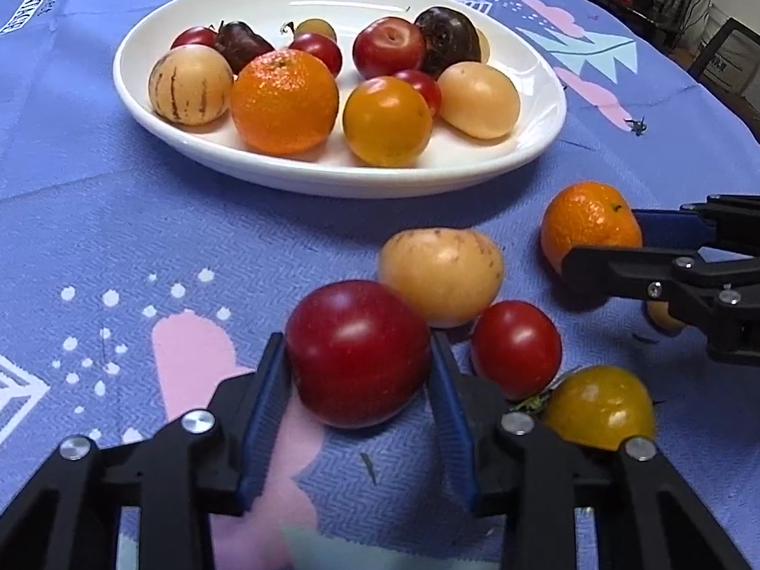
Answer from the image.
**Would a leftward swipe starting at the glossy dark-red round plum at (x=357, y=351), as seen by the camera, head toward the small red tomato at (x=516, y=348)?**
no

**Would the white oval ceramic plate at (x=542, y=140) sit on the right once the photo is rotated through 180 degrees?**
no

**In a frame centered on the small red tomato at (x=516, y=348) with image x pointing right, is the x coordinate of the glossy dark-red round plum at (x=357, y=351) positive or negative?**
negative

